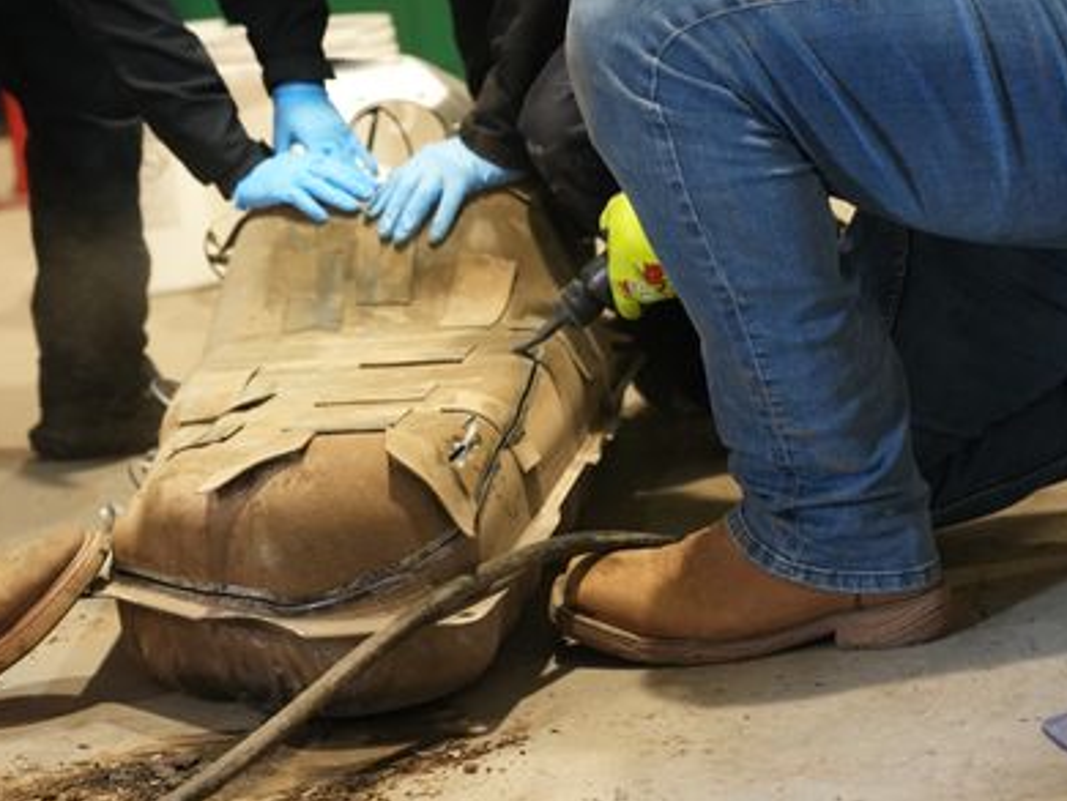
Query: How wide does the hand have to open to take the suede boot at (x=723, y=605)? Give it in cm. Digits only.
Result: 11.1
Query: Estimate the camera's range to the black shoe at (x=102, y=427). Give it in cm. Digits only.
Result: 321.2
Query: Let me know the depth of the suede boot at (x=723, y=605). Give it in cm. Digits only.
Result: 231.5
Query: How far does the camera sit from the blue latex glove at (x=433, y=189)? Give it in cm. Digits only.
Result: 268.1
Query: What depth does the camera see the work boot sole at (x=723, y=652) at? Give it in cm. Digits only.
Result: 233.4
